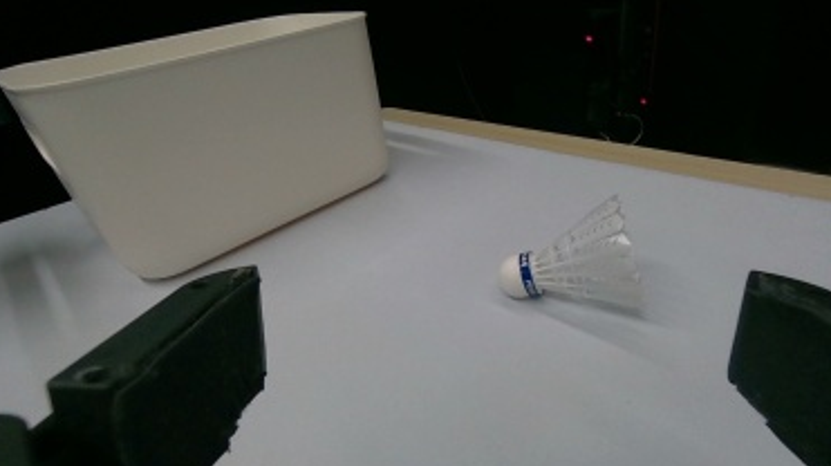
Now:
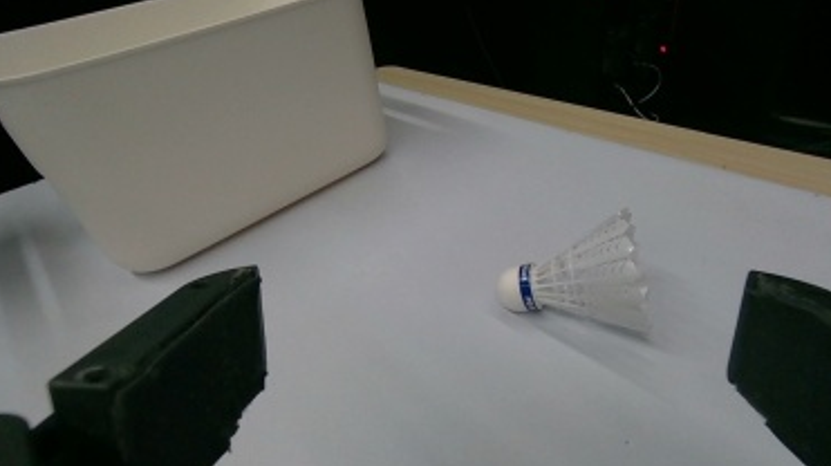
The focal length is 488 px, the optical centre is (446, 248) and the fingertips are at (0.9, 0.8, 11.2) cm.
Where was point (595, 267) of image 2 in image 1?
[589, 245]
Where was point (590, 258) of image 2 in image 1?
[584, 237]
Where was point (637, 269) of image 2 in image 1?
[629, 247]
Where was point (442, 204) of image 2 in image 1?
[442, 215]
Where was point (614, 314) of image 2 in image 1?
[610, 292]
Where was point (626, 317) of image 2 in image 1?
[620, 292]
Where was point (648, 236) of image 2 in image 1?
[639, 233]
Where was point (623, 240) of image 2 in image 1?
[615, 218]
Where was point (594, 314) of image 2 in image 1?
[591, 294]
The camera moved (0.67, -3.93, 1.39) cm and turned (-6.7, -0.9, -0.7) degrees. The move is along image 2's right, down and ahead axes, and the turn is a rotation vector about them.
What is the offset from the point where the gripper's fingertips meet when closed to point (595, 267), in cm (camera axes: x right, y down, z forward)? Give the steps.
In image 1: (589, 245)
Lens distortion: small
With the camera's turn undone = (589, 245) rotated by (6.7, 0.9, 0.7) degrees = (599, 189)
Disparity in y = 189 - 267 = -78 px
Pixels from centre = 189 - 248 = -59 px
Depth = (focal length * move down - pixels from centre * move ahead) / disparity = (488 * (-3.93) - (-59) * 1.39) / (-78) = (-1917.84 - (-82.01)) / (-78) = -1835.83 / (-78) = 23.5 cm
Right of the camera = (x - centre x) * depth / focal length = (595 - 446) * 23.5 / 488 = 7.2 cm
Down from the camera = (y - centre y) * depth / focal length = (267 - 248) * 23.5 / 488 = 0.9 cm
From the fingertips = (right, down, depth) - fingertips = (7.2, 0.9, 23.5) - (0.9, 0.8, 11.2) = (6.3, 0.1, 12.3) cm
Between the fingers? no
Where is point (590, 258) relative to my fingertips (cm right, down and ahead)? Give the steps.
In image 1: (584, 237)
Lens distortion: small
With the camera's turn undone = (584, 237) rotated by (6.7, 0.9, 0.7) degrees = (594, 181)
Disparity in y = 181 - 258 = -77 px
Pixels from centre = 181 - 248 = -67 px
Depth = (focal length * move down - pixels from centre * move ahead) / disparity = (488 * (-3.93) - (-67) * 1.39) / (-77) = (-1917.84 - (-93.13)) / (-77) = -1824.71 / (-77) = 23.7 cm
Right of the camera = (x - centre x) * depth / focal length = (590 - 446) * 23.7 / 488 = 7.0 cm
Down from the camera = (y - centre y) * depth / focal length = (258 - 248) * 23.7 / 488 = 0.5 cm
From the fingertips = (right, down, depth) - fingertips = (7.0, 0.5, 23.7) - (0.9, 0.8, 11.2) = (6.1, -0.3, 12.5) cm
Between the fingers? no
